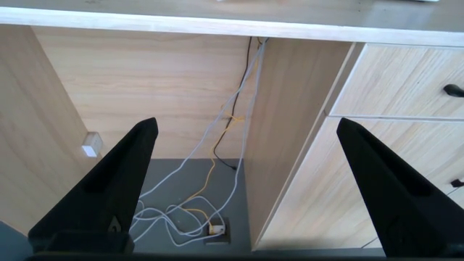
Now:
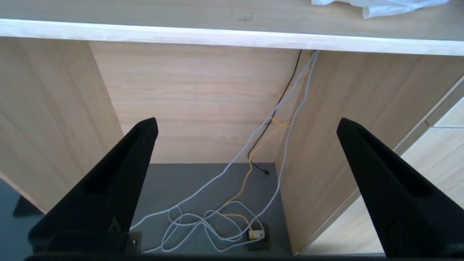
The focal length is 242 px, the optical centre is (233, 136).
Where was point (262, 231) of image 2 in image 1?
[222, 226]
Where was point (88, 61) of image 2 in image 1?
[35, 54]
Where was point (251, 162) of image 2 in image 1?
[218, 158]
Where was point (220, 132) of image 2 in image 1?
[183, 127]
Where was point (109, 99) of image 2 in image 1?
[65, 92]
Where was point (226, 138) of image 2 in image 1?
[190, 133]
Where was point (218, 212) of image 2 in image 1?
[180, 206]
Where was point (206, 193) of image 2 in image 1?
[171, 188]
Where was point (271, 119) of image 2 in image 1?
[232, 114]
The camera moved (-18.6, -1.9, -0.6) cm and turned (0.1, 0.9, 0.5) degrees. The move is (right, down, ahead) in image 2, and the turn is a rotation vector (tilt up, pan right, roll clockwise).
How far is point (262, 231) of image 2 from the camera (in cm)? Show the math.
Same point in image 1: (222, 226)
Lens distortion: small
Corrected for the turn = (222, 226) rotated by (-0.1, -0.9, -0.5) degrees = (219, 227)
Shift in x = 219 - 262 = -43 px
Pixels from centre = 219 - 233 = -14 px
Depth = (focal length × move right - pixels from centre × move ahead) / shift = (242 × (-18.6) - (-14) × (-0.6)) / (-43) = (-4501.2 - 8.4) / (-43) = -4509.6 / (-43) = 104.9 cm
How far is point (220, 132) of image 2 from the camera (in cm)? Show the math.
Same point in image 1: (183, 127)
Lens distortion: small
Corrected for the turn = (183, 127) rotated by (-0.1, -0.9, -0.5) degrees = (179, 128)
Shift in x = 179 - 220 = -41 px
Pixels from centre = 179 - 233 = -54 px
Depth = (focal length × move right - pixels from centre × move ahead) / shift = (242 × (-18.6) - (-54) × (-0.6)) / (-41) = (-4501.2 - 32.4) / (-41) = -4533.6 / (-41) = 110.6 cm
